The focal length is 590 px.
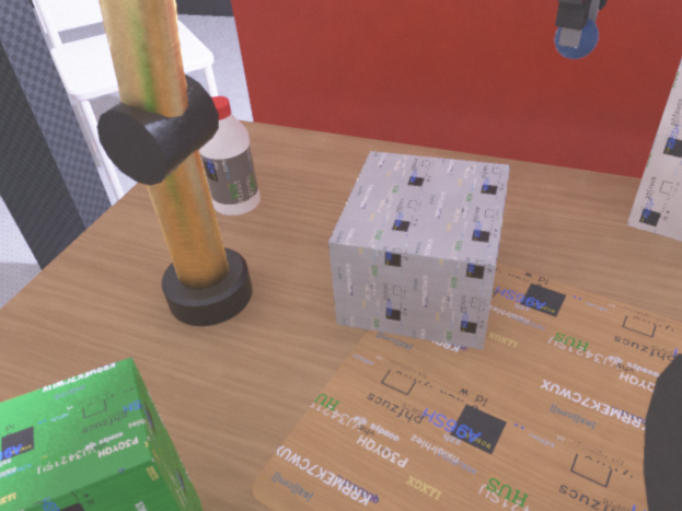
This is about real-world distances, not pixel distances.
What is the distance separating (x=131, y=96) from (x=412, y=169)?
0.25 m

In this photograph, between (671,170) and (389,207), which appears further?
(671,170)

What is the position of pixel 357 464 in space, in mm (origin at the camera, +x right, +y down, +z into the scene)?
(12, 154, 433)

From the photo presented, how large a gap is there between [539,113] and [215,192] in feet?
1.48

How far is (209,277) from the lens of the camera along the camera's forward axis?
20.72 inches

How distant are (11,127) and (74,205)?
21.8 cm

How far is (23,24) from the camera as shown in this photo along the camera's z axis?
1.20 meters

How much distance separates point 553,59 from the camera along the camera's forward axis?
748 mm

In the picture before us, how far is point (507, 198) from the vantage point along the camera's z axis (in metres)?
0.66

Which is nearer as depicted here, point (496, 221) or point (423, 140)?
point (496, 221)

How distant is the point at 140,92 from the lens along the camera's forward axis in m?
0.40

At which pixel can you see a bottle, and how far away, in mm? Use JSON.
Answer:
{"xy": [230, 164], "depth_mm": 626}

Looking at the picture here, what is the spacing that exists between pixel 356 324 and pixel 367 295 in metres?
0.04

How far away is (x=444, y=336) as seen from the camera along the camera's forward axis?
50.5cm

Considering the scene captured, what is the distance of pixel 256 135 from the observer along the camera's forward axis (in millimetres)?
801

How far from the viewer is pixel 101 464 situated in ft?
0.87

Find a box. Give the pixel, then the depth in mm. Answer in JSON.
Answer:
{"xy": [419, 247], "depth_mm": 457}

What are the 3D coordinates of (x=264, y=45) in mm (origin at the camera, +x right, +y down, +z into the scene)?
(-116, -318, 891)

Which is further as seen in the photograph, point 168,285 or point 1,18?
point 1,18
